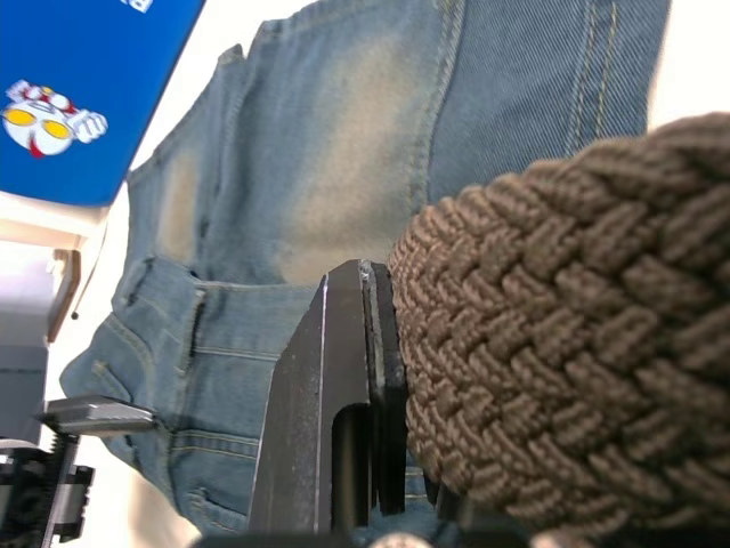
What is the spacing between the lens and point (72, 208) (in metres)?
0.715

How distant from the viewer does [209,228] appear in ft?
1.257

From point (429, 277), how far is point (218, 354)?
0.916ft

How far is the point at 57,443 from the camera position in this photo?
29.3cm

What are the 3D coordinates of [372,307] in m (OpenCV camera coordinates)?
(0.002, 0.006, 0.071)

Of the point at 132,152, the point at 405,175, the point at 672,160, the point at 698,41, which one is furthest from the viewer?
the point at 132,152

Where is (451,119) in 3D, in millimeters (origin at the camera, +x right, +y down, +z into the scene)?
(45, -76, 221)

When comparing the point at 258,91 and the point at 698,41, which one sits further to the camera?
the point at 258,91

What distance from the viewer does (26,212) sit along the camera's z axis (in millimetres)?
685

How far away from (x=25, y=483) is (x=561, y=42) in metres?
0.384

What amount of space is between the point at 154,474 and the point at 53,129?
1.612 feet

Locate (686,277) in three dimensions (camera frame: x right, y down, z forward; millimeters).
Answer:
(36, 1, 48)

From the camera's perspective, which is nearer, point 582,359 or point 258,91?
point 582,359

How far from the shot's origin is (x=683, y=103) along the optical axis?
0.151 metres

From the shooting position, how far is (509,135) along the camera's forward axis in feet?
0.634

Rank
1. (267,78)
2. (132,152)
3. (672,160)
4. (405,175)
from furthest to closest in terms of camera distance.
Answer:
(132,152) → (267,78) → (405,175) → (672,160)

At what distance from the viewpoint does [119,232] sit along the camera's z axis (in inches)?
25.11

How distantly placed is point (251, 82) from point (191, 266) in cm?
16.7

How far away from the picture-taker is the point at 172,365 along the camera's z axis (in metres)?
0.346

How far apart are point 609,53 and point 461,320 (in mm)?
162

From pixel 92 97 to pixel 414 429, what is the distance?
66.4cm

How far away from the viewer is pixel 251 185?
1.145 ft

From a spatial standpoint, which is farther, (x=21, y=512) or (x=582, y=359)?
(x=21, y=512)
